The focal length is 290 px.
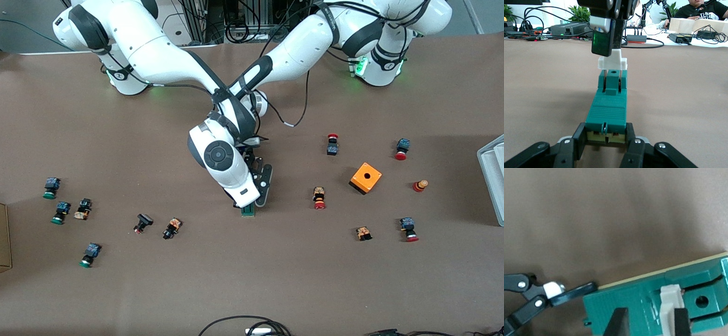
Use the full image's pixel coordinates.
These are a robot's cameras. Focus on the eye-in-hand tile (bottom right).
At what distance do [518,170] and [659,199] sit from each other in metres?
0.13

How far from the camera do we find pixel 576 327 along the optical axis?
10.65 inches

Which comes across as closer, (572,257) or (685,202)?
(685,202)

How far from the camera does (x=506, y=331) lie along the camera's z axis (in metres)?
0.23

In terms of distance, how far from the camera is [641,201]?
24.2cm

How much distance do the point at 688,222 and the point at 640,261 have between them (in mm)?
53

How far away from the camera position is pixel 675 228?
238 millimetres

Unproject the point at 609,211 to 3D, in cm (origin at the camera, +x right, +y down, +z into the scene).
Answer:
(-0.5, -3.5, 25.1)

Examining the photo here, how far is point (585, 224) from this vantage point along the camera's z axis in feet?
0.84

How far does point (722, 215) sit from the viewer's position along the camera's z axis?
22.7 centimetres

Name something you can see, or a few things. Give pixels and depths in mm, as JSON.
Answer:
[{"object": "load switch", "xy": [638, 307], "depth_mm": 222}]

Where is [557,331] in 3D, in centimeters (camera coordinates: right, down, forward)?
(-5.1, 7.1, 27.5)

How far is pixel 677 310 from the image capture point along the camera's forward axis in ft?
0.51

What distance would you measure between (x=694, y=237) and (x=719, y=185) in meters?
0.05

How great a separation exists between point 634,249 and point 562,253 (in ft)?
0.21

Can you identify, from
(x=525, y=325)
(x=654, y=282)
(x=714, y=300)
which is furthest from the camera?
(x=525, y=325)

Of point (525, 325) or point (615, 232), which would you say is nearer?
point (615, 232)

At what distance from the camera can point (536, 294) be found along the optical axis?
0.24m
